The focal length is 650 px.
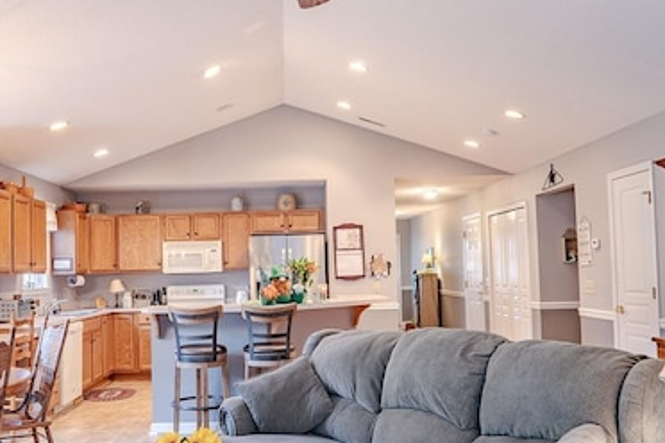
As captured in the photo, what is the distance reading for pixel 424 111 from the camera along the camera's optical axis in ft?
23.1

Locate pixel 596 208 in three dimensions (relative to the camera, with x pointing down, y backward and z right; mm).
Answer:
(-117, -6444, 2470)

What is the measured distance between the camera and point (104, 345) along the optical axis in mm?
8106

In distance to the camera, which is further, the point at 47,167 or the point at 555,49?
the point at 47,167

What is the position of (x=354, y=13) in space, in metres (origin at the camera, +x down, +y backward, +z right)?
(-1.62, -5.20, 0.16)

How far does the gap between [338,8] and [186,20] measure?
46.7 inches

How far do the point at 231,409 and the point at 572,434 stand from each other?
6.47 feet

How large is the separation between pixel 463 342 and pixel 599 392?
2.39 feet

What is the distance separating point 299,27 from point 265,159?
9.28 ft

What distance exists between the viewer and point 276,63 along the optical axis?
22.0ft

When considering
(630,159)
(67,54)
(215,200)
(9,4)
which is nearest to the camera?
(9,4)

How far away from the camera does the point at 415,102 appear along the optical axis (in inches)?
270

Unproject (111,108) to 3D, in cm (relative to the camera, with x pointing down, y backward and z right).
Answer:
(-109, -617, -213)

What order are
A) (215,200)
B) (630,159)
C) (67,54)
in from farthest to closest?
(215,200) → (630,159) → (67,54)

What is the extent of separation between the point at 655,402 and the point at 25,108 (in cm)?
500

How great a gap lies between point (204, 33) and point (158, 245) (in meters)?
4.21

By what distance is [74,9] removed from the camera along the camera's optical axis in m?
4.06

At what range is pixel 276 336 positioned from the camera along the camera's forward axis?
5002 mm

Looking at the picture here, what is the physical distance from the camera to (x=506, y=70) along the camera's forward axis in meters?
5.43

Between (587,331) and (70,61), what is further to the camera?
(587,331)

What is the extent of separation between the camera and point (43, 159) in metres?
7.00

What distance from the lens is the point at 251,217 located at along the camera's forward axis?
8.87 meters
